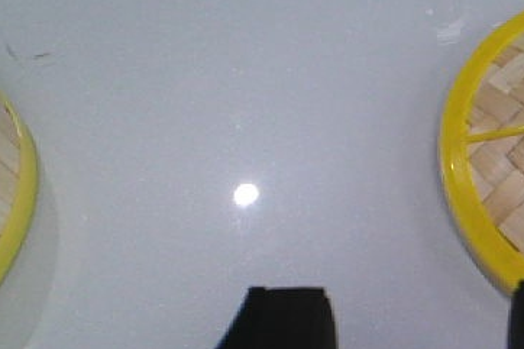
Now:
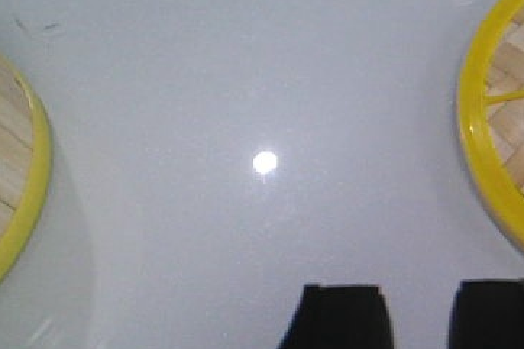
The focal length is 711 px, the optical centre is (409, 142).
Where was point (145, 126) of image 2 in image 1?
[132, 156]
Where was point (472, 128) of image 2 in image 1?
[453, 165]
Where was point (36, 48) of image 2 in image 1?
[27, 76]
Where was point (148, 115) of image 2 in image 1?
[135, 145]
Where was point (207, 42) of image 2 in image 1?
[196, 75]
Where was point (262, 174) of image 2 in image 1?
[245, 207]
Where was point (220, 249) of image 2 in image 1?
[202, 280]
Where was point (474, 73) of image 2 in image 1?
[455, 112]
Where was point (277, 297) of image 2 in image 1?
hidden
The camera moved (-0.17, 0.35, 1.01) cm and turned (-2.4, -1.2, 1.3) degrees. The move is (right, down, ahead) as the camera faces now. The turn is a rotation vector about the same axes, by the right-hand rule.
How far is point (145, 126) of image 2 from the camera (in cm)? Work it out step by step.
Match in image 1: (132, 156)
Lens distortion: small
Without the rotation = (132, 156) rotated by (2.4, 1.2, -1.3) degrees = (149, 132)
Disparity in y = 132 - 126 = 6 px, too small to triangulate
Estimated depth ≈ 41.2 cm
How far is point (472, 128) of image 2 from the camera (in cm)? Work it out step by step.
Match in image 1: (453, 165)
Lens distortion: small
Without the rotation = (453, 165) rotated by (2.4, 1.2, -1.3) degrees = (468, 134)
Disparity in y = 134 - 128 = 6 px, too small to triangulate
Estimated depth ≈ 36.5 cm
